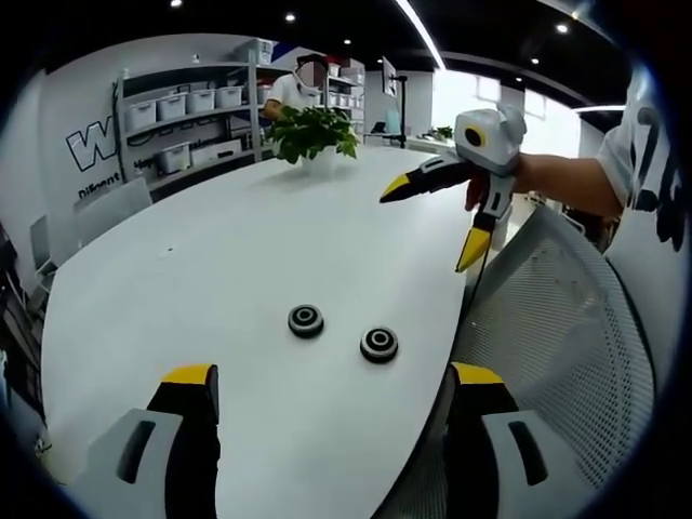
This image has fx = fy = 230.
### The spot at (218, 130) vs the spot at (452, 311): how much deeper into the scene is the first?
Around 191.7 cm, I think.

### How far is the spot at (309, 285) from me, looking through this camera?
It's roughly 34.9 cm from the lens.

### Ranking the spot at (332, 319) and the spot at (270, 199) by distance from the camera, which comes out farther?
The farther one is the spot at (270, 199).

### For the log: distance between the spot at (270, 199) and the spot at (332, 319)?
That's roughly 51.6 cm.

### Straight-line distance, the spot at (309, 285) to the spot at (218, 130)?
roughly 294.1 cm

### Estimate how far from the lens the spot at (340, 205) is.
Looks like 61.1 cm.

### Where along the depth axis is the spot at (203, 163), counting from the camera?
The camera is 188.2 cm from the spot at (203, 163).

